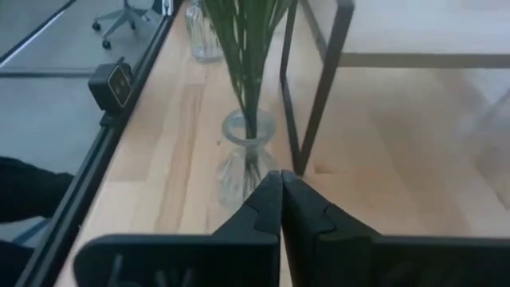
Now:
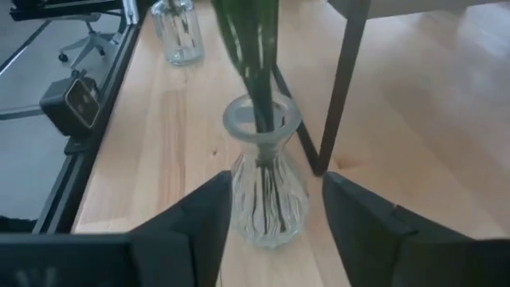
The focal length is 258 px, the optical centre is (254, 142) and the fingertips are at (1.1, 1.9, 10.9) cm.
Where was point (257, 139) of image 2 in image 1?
[243, 143]
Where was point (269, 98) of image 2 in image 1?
[255, 116]
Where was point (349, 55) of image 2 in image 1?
[324, 88]
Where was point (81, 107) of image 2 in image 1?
[118, 89]
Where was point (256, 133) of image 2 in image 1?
[243, 138]
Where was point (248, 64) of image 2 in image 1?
[244, 89]
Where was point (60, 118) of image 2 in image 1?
[100, 95]
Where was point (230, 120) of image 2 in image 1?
[226, 128]
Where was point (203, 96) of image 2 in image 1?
[218, 93]
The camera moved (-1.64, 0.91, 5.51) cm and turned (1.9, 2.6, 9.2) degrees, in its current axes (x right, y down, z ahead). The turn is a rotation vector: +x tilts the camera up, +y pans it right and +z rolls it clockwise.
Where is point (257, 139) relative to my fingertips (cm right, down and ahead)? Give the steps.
Same point in image 1: (243, 143)
Lens distortion: small
Corrected for the turn = (243, 143) rotated by (-1.9, -2.6, -9.2) degrees = (232, 154)
Disparity in x = 232 - 257 = -25 px
Pixels from centre = 232 - 254 = -22 px
Depth = (focal length · move right - pixels from centre · move ahead) / disparity = (258 · (-1.64) - (-22) · 5.51) / (-25) = (-423.12 - (-121.22)) / (-25) = -301.9 / (-25) = 12.1 cm
Right of the camera = (x - centre x) · depth / focal length = (257 - 254) · 12.1 / 258 = 0.1 cm
Down from the camera = (y - centre y) · depth / focal length = (139 - 142) · 12.1 / 258 = -0.1 cm
From the fingertips = (right, down, depth) - fingertips = (0.1, -0.1, 12.1) - (1.1, 1.9, 10.9) = (-1.0, -2.0, 1.2) cm
Would the fingertips close on that exact spot? no
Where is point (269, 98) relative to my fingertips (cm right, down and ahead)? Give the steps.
Same point in image 1: (255, 116)
Lens distortion: small
Corrected for the turn = (255, 116) rotated by (-1.9, -2.6, -9.2) degrees = (240, 126)
Disparity in x = 240 - 269 = -29 px
Pixels from centre = 240 - 254 = -14 px
Depth = (focal length · move right - pixels from centre · move ahead) / disparity = (258 · (-1.64) - (-14) · 5.51) / (-29) = (-423.12 - (-77.14)) / (-29) = -345.98 / (-29) = 11.9 cm
Right of the camera = (x - centre x) · depth / focal length = (269 - 254) · 11.9 / 258 = 0.7 cm
Down from the camera = (y - centre y) · depth / focal length = (98 - 142) · 11.9 / 258 = -2.0 cm
From the fingertips = (right, down, depth) - fingertips = (0.7, -2.0, 11.9) - (1.1, 1.9, 10.9) = (-0.4, -3.9, 1.0) cm
Would the fingertips close on that exact spot? no
